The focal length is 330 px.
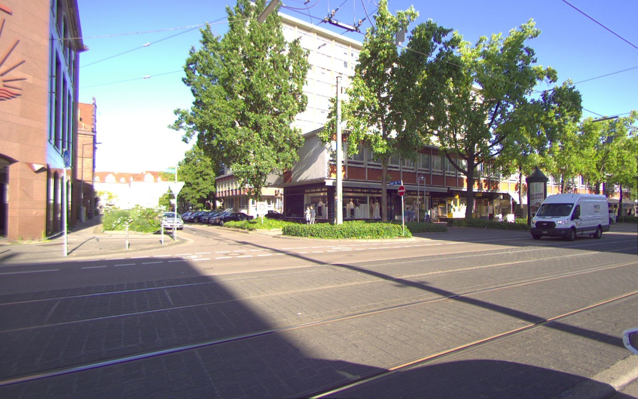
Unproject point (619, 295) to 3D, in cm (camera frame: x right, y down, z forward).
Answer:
(552, 166, 605)

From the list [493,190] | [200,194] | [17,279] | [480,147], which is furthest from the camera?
[200,194]

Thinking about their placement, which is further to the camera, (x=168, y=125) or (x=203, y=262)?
(x=168, y=125)

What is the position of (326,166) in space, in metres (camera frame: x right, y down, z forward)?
(0.39, -2.85, 27.22)

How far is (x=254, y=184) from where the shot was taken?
98.0 feet

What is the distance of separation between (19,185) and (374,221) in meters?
19.0

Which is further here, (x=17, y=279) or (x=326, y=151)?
(x=326, y=151)

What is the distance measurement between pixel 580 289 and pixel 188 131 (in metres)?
29.3

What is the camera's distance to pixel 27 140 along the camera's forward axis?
46.5 ft

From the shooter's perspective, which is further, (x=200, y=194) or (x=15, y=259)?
(x=200, y=194)

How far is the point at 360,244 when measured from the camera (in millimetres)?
15790

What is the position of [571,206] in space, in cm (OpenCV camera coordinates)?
(1443, 26, 1887)

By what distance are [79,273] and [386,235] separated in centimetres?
1446

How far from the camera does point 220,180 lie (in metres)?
68.2

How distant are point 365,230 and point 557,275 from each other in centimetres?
1166

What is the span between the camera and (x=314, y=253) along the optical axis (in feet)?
41.1

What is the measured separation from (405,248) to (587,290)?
7567 mm

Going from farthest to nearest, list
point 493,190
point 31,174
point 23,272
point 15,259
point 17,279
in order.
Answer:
point 493,190 → point 31,174 → point 15,259 → point 23,272 → point 17,279

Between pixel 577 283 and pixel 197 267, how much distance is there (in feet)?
31.2

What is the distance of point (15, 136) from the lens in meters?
13.7

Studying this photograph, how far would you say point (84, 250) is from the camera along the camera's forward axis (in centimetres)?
1314

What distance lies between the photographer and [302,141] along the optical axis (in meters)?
30.0

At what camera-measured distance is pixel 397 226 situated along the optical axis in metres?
19.4
